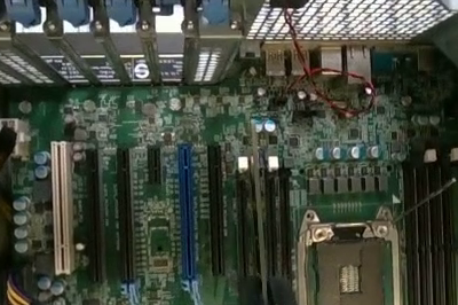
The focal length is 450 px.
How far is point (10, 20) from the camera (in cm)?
19.7
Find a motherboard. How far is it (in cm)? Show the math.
Position in the image: (165, 194)
Edge pixels: (13, 227), (402, 183)
Size in the image = sqrt((402 - 13)^2 + (227 - 183)^2) = 391 px
Real size ≈ 27.7 cm
Depth = focal length * real size / size in the image = 450 * 27.7 / 391 = 31.9 cm
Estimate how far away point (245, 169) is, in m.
0.31
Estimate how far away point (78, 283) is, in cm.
30.7
